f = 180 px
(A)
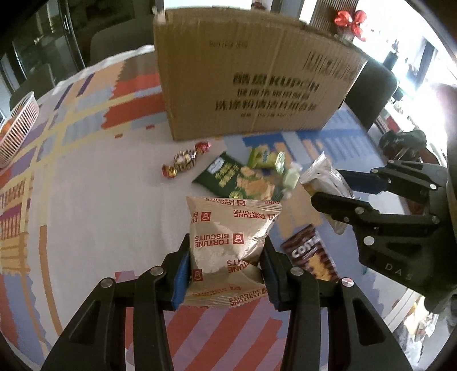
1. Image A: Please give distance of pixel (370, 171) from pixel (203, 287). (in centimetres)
16.4 cm.
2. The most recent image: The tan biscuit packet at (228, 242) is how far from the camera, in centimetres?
9.3 cm.
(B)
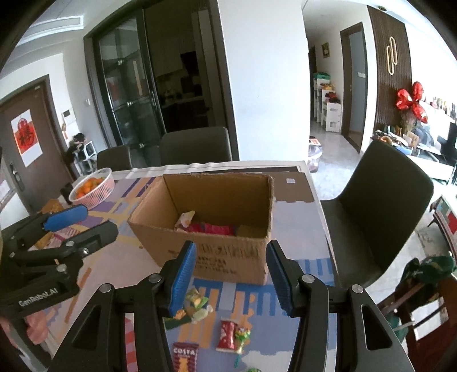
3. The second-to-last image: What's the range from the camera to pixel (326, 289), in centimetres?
6.4 cm.
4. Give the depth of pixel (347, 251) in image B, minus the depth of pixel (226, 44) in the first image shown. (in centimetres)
43.9 cm.
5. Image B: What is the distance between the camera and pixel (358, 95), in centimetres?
213.6 cm.
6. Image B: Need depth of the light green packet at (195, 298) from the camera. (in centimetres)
27.7 cm.
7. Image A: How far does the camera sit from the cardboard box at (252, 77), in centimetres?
13.9 cm.
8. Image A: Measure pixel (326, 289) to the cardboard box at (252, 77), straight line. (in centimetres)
17.5 cm.
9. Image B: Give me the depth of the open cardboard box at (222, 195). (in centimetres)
35.9 cm.
